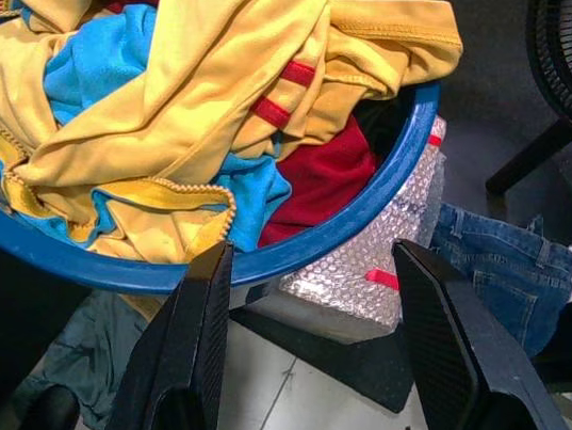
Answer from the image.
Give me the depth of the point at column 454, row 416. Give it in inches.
Its depth is about 3.1 inches.
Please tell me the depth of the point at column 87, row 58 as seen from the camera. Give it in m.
It's about 0.191 meters away.
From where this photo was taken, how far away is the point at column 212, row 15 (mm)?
180 millimeters from the camera.
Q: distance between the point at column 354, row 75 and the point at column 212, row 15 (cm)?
My estimate is 7.5 centimeters.
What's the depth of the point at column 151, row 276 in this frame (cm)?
About 18.5 centimeters.
